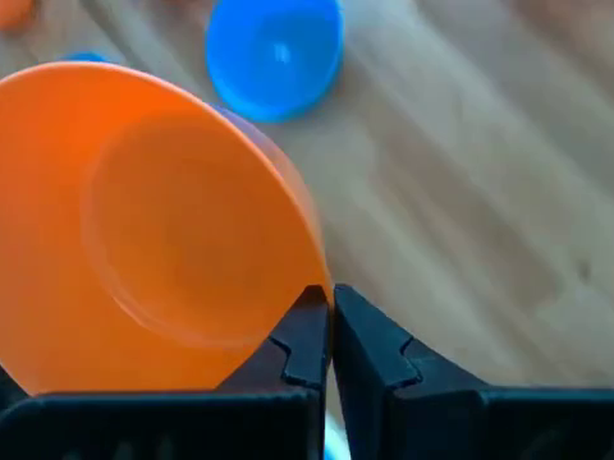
**Question:** Can you tell me which is farther away, the spot at (x=600, y=352) or the orange mini bowl at (x=118, y=224)?
Options: the orange mini bowl at (x=118, y=224) | the spot at (x=600, y=352)
**Answer:** the spot at (x=600, y=352)

**Question:** I'd like the distance from the camera to the spot at (x=214, y=299).
Options: 150 millimeters | 71 millimeters
**Answer:** 150 millimeters

**Question:** depth from camera for the spot at (x=386, y=329)
Options: 154 millimeters | 80 millimeters | 299 millimeters
**Answer:** 80 millimeters

